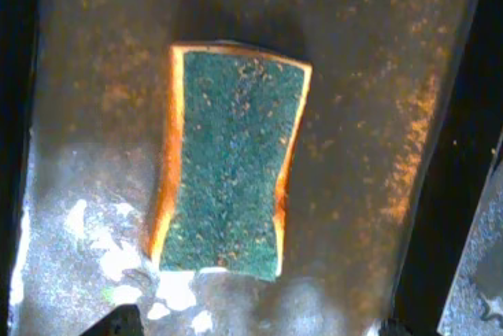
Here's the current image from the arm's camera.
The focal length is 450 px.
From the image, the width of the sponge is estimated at 0.048 metres.
